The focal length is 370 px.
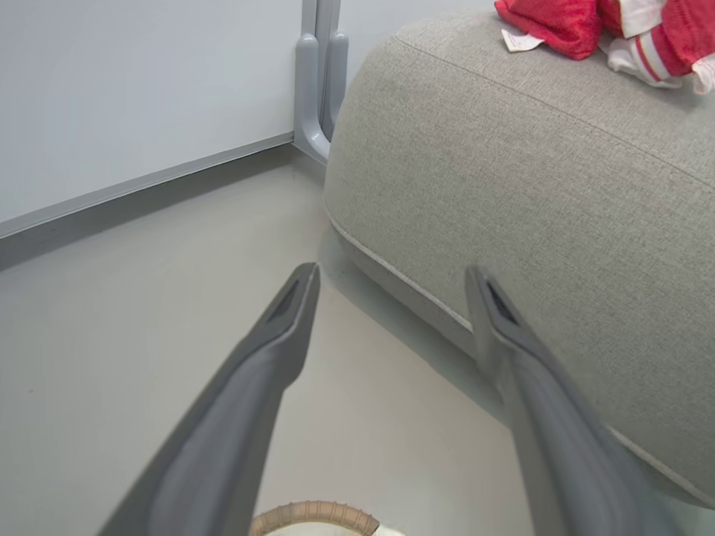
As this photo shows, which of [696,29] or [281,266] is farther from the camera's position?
[281,266]

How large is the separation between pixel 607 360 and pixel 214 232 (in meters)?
0.515

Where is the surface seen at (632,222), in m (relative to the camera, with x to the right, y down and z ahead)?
(0.192, -0.032, 0.236)

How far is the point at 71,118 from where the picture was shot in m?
0.397

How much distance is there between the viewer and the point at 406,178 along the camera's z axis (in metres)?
0.333

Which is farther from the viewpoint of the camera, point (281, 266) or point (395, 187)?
point (281, 266)

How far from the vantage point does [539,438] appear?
60 millimetres

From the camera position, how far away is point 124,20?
0.376 m

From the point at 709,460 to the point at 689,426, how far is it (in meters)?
0.038

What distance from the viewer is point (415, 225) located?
34.9 cm

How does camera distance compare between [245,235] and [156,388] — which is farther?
[245,235]

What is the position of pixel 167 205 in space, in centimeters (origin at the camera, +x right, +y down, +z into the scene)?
(-29.4, -9.9, 57.8)

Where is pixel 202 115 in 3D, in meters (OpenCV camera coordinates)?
(-0.213, -0.213, 0.508)

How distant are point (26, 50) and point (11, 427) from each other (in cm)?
35.3

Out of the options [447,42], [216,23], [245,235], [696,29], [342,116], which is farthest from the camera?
[245,235]

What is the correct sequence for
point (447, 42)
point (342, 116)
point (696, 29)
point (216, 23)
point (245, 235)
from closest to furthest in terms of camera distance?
point (696, 29)
point (447, 42)
point (342, 116)
point (216, 23)
point (245, 235)

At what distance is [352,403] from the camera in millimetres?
417

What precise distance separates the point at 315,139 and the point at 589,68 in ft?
1.490

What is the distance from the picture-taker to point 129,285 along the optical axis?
472 mm

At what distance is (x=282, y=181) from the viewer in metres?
0.665

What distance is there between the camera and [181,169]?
533 millimetres

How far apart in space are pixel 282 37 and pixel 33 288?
0.464 metres

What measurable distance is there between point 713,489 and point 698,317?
176 mm
